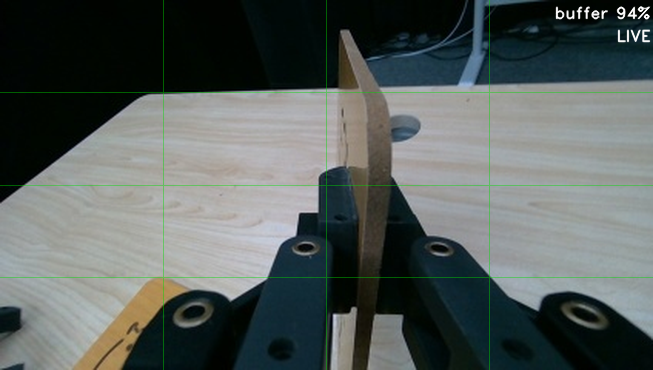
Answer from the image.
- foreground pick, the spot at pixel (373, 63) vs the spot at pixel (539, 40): The spot at pixel (539, 40).
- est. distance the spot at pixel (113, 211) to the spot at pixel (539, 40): 72 inches.
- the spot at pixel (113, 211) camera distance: 16 inches.
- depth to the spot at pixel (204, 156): 17 inches.
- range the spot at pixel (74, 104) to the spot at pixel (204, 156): 31 inches.
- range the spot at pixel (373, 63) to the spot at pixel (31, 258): 69 inches.
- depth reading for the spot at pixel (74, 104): 37 inches.
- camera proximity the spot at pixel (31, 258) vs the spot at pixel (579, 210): The spot at pixel (579, 210).
